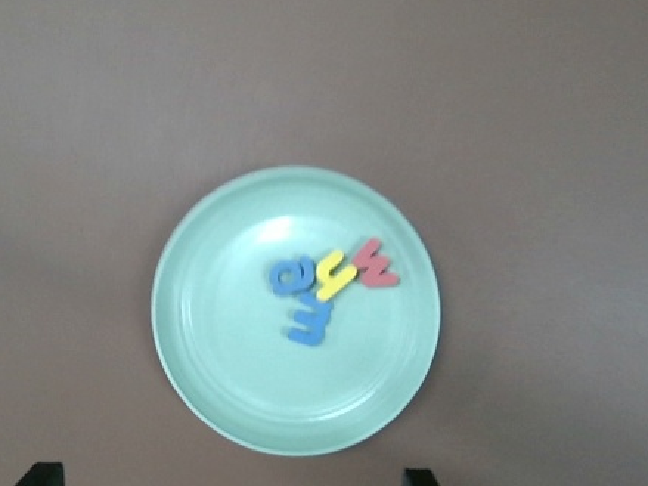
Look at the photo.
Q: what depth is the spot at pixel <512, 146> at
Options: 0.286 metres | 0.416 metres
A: 0.416 metres
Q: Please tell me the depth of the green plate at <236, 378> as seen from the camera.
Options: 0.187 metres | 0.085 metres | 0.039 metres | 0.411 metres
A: 0.411 metres
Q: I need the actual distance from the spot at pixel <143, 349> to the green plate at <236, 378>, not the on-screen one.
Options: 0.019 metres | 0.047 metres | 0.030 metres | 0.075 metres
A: 0.075 metres
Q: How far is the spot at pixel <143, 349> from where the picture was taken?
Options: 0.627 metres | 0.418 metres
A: 0.418 metres
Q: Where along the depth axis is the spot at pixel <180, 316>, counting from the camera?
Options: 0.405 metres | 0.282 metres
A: 0.405 metres
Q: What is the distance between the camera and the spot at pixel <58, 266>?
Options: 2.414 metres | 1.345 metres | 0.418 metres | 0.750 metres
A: 0.418 metres
